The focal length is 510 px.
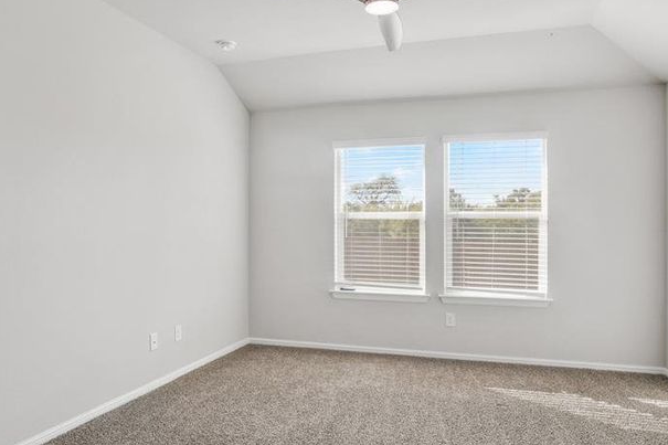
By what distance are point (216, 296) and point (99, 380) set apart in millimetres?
1458

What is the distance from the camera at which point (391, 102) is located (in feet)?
15.8

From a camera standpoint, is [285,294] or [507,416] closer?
[507,416]

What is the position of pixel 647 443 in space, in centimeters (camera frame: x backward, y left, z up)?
(-283, -175, -123)

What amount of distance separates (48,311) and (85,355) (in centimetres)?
43

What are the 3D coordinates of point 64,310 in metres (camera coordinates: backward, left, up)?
(-2.95, 1.59, -0.52)

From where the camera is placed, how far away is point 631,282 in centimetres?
428

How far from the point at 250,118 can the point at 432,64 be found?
1941 mm

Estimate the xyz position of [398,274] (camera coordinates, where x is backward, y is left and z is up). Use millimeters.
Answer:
(-4858, -612, -501)

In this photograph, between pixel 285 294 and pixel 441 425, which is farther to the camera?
pixel 285 294

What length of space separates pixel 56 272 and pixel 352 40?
2635 millimetres

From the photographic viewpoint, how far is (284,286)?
201 inches

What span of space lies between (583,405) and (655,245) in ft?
5.36

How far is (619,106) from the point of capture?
4273mm

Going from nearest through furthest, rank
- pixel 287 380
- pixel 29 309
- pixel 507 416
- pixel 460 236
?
pixel 29 309 → pixel 507 416 → pixel 287 380 → pixel 460 236

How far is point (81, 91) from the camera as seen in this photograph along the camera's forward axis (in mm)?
3076

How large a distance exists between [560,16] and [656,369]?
2.95m

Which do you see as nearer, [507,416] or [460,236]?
[507,416]

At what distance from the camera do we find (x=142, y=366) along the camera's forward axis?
11.9 feet

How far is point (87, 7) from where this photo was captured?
3095 millimetres

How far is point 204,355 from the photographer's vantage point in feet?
14.4

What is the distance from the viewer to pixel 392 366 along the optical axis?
14.4 ft

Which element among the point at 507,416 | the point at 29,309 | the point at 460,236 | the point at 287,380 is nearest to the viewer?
the point at 29,309
